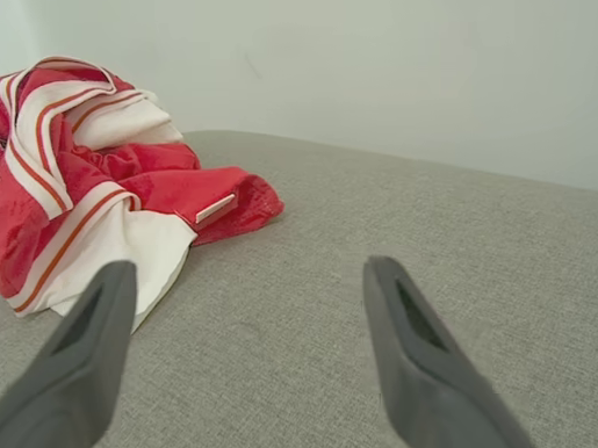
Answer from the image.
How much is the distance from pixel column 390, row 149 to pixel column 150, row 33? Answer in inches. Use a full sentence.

The estimated distance from pixel column 150, row 33 to pixel column 390, row 149 is 17.3 inches.

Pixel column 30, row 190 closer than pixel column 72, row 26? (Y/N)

Y

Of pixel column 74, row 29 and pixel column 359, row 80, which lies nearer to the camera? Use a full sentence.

Comparing pixel column 74, row 29 with pixel column 359, row 80, the nearer to the camera is pixel column 359, row 80.

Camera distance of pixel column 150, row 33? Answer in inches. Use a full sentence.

The z-distance from the camera to pixel column 150, row 33 is 34.9 inches.

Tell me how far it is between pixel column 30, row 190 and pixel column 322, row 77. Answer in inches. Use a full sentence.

Measured point to point, pixel column 30, row 190 and pixel column 322, row 77 are 18.6 inches apart.

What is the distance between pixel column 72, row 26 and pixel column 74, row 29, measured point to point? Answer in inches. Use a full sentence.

Going straight from pixel column 72, row 26 to pixel column 74, row 29 covers 0.3 inches.

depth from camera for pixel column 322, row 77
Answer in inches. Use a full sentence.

Along the camera's viewing axis, pixel column 322, row 77 is 28.6 inches out.

